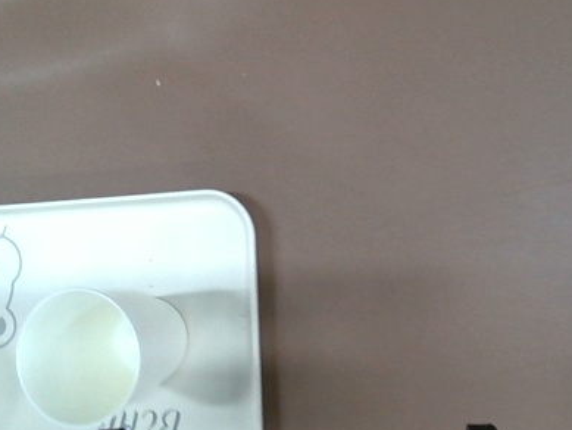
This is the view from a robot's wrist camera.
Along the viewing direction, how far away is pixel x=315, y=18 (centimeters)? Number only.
38.8
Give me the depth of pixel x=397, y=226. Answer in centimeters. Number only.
36.1
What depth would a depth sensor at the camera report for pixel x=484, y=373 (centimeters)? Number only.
33.9
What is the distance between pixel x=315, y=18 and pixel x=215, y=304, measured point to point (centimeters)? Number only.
20.4
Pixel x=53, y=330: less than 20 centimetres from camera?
Nope.
